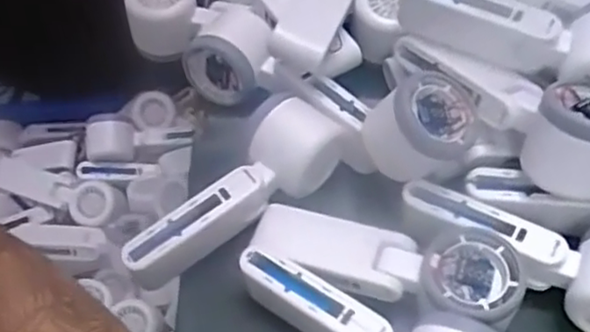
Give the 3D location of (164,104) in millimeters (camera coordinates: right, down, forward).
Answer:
(-165, -78, 832)

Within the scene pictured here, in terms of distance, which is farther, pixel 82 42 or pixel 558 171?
pixel 82 42

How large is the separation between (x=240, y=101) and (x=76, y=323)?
23.2cm

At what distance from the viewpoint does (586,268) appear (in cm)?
38.8

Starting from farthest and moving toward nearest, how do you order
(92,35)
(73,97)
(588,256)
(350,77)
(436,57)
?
(73,97) → (92,35) → (350,77) → (436,57) → (588,256)

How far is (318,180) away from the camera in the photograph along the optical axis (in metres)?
0.455

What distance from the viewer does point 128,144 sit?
2.572 feet

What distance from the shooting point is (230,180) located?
425 millimetres

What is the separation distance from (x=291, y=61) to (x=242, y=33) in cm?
4.3

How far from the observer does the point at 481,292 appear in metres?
0.375

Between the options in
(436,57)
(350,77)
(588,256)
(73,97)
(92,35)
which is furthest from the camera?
(73,97)

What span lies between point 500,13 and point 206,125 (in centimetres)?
22.7

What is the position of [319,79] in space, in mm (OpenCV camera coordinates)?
(17, -60, 457)

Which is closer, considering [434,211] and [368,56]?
[434,211]

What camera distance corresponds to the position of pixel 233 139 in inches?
18.30

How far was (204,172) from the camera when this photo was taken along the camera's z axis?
45.3 cm

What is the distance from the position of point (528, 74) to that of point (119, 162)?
0.505m

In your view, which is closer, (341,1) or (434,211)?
(434,211)

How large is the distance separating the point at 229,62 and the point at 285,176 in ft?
0.320

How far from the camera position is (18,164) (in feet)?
2.671

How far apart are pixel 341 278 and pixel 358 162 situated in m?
0.094

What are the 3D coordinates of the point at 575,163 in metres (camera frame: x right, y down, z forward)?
(0.173, -0.001, 0.412)

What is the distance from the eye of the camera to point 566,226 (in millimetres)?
421
